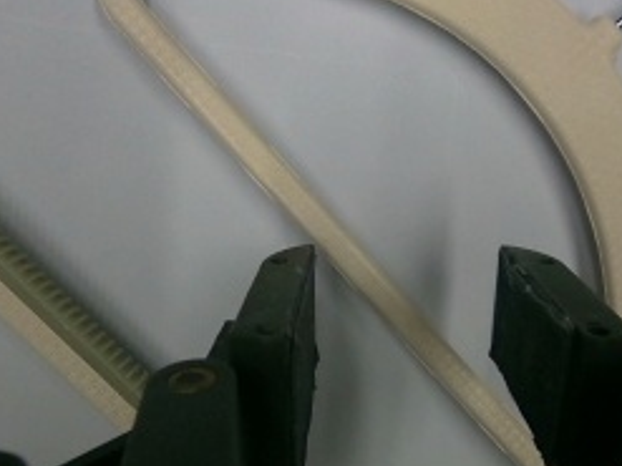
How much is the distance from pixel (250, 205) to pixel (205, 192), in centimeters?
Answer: 1.0 cm
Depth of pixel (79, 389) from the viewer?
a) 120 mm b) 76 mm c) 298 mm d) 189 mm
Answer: a)
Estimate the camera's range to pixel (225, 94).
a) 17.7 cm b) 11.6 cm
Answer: b)
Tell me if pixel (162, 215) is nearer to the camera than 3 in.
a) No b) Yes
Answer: a)
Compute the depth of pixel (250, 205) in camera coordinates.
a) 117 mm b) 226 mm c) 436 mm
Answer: a)
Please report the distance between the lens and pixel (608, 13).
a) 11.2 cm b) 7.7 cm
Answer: a)
